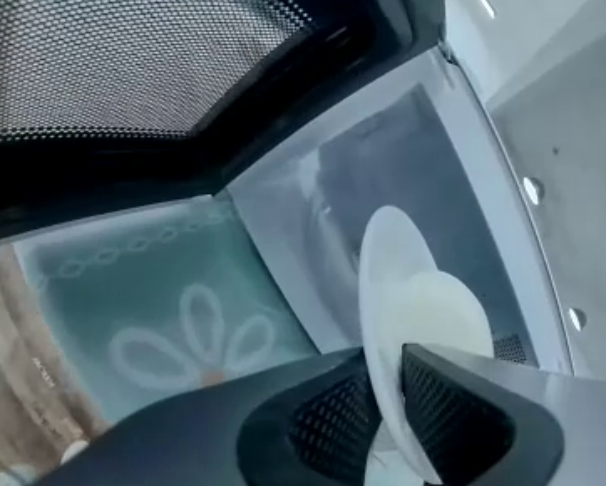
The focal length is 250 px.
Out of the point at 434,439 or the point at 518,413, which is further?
the point at 434,439

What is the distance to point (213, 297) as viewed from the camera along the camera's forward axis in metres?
0.227

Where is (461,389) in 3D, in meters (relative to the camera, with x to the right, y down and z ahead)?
(0.044, 0.045, 0.060)

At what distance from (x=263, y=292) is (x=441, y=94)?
247 mm

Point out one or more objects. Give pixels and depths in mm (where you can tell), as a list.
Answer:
- plate [387,265]
- bun [447,315]
- teal patterned cloth [168,315]: 193 mm

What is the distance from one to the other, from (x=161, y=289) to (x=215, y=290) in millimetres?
46

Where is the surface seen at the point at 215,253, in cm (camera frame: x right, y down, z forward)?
(-8.2, 1.0, 24.6)

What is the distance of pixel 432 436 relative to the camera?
2.89 inches

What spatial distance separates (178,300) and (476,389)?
20.8 cm

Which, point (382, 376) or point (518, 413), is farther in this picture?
point (382, 376)

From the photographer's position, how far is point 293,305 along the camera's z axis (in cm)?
28.1

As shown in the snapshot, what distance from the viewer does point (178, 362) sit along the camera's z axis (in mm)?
184

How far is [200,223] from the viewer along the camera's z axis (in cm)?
24.7

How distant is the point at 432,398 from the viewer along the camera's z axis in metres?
0.073

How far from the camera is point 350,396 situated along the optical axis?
82mm

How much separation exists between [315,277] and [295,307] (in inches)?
1.69

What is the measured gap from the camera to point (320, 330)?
0.279 metres

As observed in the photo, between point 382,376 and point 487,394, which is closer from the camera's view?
point 487,394
